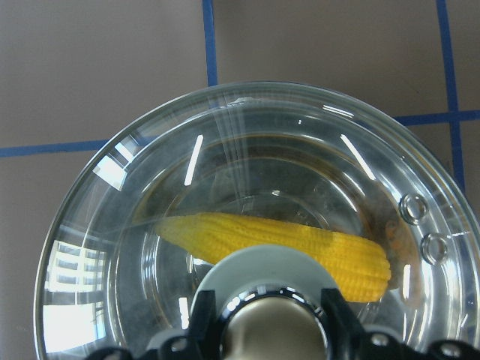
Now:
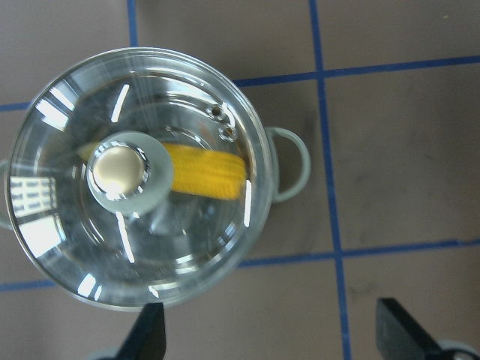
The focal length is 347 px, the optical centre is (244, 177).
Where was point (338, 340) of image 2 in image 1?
out of view
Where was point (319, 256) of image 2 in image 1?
hidden
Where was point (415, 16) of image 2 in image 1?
out of view
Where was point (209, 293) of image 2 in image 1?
out of view
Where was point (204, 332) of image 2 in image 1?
out of view
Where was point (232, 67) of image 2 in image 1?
hidden
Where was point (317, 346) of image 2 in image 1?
out of view
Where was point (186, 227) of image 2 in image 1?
hidden
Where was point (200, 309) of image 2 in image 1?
out of view
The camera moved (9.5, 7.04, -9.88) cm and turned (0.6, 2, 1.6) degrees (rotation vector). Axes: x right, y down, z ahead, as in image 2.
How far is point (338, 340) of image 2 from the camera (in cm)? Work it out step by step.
Same point in image 1: out of view, so can't triangulate
Depth by eye: about 42.3 cm
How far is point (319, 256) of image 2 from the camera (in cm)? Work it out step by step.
Same point in image 1: hidden, so can't triangulate
Depth by eye: about 43.0 cm
